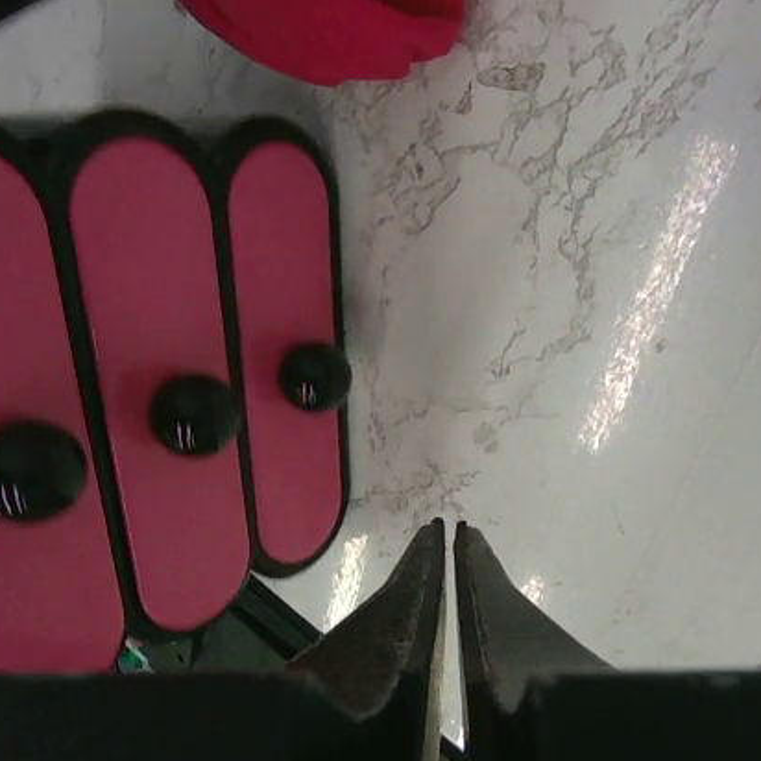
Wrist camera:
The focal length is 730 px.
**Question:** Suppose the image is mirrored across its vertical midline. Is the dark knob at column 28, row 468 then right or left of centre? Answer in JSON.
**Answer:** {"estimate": "right"}

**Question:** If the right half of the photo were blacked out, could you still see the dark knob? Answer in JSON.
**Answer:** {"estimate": "yes"}

